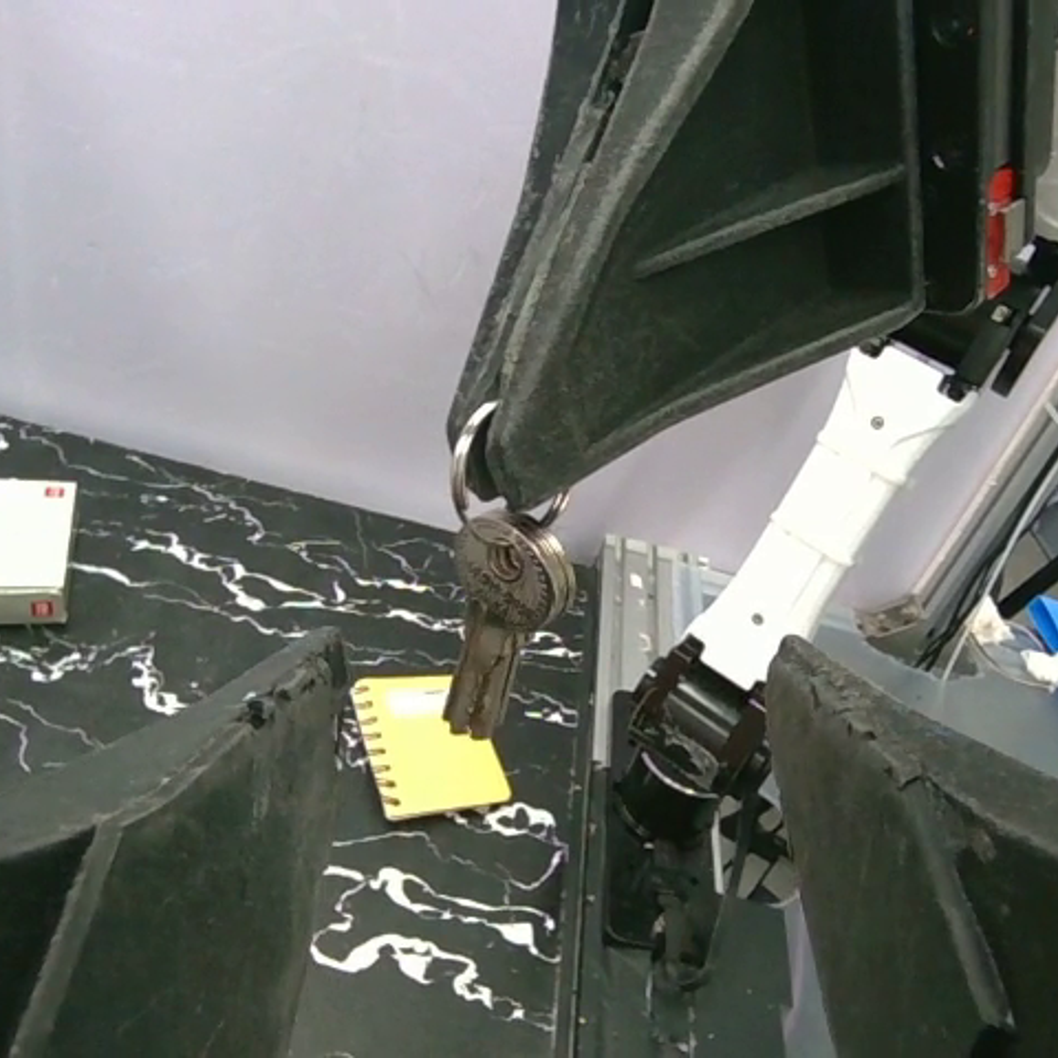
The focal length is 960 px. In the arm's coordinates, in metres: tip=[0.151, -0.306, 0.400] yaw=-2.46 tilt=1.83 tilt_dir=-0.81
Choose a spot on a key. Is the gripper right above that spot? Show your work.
Key: pixel (488, 662)
Where the gripper would land: (555, 651)
Gap right in the image ≈ -0.010 m
Gap up in the image ≈ -0.003 m
Image right, in the arm's axes = (cos(yaw), sin(yaw)) = (cos(-2.46), sin(-2.46)) = (-0.777, -0.630)
Image up, in the arm's axes = (-sin(yaw), cos(yaw)) = (0.630, -0.777)
Move = gap right × image right + gap up × image up = -0.010 × (-0.777, -0.630) + (-0.003) × (0.630, -0.777) = (0.006, 0.009) m
Target = tip + move = (0.151, -0.306) + (0.006, 0.009) = (0.157, -0.297) m
Distance to move = √(0.006² + 0.009²) = 0.011 m
Lined up (within 0.02 m)? 0.011 < 0.02, so yes
